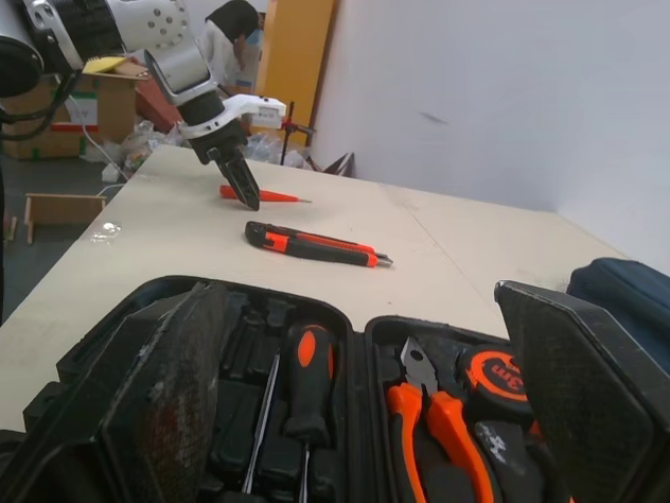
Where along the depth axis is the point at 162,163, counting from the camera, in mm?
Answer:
560 mm
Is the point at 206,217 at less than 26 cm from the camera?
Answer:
No
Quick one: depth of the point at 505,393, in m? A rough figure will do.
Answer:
0.24 m
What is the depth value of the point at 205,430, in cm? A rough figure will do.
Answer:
8 cm
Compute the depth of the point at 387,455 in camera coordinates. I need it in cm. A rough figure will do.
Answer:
19 cm
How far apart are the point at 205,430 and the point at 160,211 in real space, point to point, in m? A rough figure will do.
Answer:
0.39 m
